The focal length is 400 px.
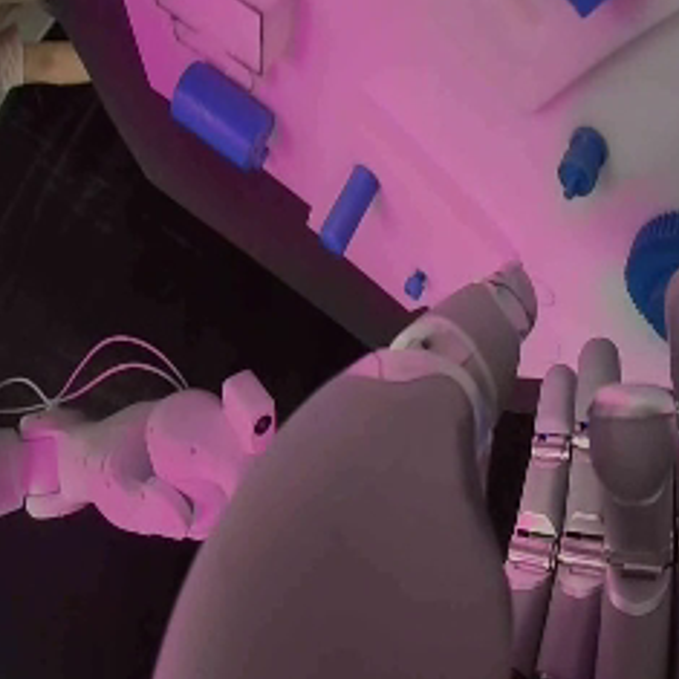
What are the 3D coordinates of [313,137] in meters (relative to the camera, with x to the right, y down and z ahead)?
(-0.019, -0.096, 0.233)

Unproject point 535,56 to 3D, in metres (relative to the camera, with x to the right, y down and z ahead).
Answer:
(0.052, -0.072, 0.101)

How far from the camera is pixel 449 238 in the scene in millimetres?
210

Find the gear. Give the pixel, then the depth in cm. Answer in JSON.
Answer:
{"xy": [654, 270], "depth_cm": 11.8}

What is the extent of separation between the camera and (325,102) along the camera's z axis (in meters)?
0.20

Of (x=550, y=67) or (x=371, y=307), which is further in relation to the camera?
(x=371, y=307)

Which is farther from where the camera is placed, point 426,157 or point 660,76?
point 426,157

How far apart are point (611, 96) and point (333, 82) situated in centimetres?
12.4

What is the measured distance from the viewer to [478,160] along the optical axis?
16.5 centimetres

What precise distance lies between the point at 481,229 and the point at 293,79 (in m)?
0.12

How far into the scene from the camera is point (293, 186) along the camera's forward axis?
308 mm

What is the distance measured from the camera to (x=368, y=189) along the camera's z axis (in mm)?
197

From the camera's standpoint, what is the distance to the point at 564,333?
23.4cm

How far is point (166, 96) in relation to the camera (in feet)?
0.94

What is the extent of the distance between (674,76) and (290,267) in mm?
466

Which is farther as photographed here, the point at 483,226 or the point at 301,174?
the point at 301,174

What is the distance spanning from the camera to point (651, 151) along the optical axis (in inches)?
3.92

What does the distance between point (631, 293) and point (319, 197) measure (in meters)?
0.19
